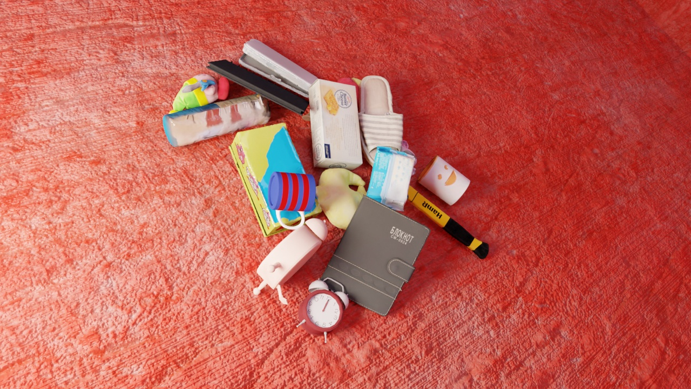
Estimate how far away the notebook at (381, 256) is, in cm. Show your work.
Edge pixels: (399, 212), (352, 301)
True span ≈ 20.8 cm
Apparent span = √((399 - 352)² + (301 - 212)²) = 101 px
Focal length ≈ 500 px
Depth = focal length · true span / apparent span = 500 · 20.8 / 101 = 103.0 cm
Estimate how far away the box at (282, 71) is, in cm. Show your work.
Edge pixels: (243, 47), (313, 83)
True span ≈ 19.9 cm
Apparent span = √((313 - 243)² + (83 - 47)²) = 79 px
Depth = focal length · true span / apparent span = 500 · 19.9 / 79 = 125.9 cm
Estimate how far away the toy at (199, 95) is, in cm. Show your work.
Edge pixels: (174, 98), (229, 85)
True span ≈ 12.4 cm
Apparent span = √((229 - 174)² + (98 - 85)²) = 57 px
Depth = focal length · true span / apparent span = 500 · 12.4 / 57 = 108.8 cm
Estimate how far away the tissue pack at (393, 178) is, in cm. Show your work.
Edge pixels: (396, 150), (385, 205)
True span ≈ 12.6 cm
Apparent span = √((396 - 385)² + (205 - 150)²) = 56 px
Depth = focal length · true span / apparent span = 500 · 12.6 / 56 = 112.5 cm
